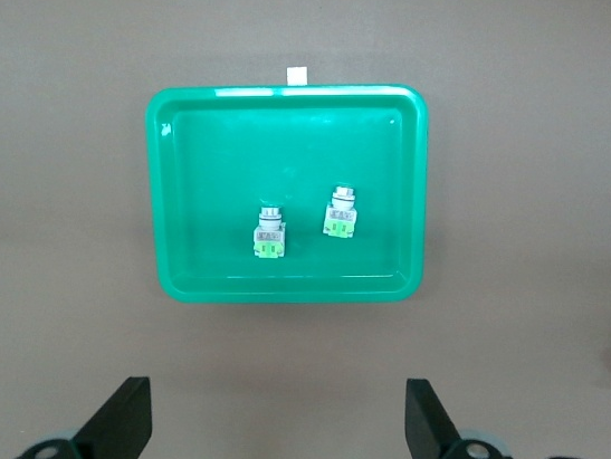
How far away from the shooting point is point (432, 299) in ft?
1.89

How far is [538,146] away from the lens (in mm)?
533

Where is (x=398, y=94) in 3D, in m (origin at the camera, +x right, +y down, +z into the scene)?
(0.108, -0.157, 0.499)

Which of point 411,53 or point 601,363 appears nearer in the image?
point 411,53

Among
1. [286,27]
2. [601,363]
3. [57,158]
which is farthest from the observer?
[601,363]

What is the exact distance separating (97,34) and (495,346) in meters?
0.65

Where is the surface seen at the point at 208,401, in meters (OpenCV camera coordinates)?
(-0.138, 0.244, 0.615)

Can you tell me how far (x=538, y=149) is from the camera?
1.750 ft

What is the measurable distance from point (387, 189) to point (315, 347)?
0.773 ft

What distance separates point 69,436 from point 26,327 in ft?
0.57

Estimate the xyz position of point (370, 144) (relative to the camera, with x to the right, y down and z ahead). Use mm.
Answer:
(81, -106, 537)

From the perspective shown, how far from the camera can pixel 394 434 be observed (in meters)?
0.62

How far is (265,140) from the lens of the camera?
1.765 ft

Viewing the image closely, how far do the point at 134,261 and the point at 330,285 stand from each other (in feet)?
0.85

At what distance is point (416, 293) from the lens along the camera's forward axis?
575 mm

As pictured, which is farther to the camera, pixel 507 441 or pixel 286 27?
pixel 507 441

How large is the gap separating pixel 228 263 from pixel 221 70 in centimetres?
24.2

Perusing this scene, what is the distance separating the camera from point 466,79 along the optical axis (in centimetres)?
51.9

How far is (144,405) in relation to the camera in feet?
0.48

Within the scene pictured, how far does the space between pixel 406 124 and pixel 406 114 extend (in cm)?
1.2

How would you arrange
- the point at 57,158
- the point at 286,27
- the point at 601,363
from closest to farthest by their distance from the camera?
the point at 286,27 < the point at 57,158 < the point at 601,363

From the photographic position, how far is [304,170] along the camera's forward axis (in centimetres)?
54.5

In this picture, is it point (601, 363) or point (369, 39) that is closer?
point (369, 39)
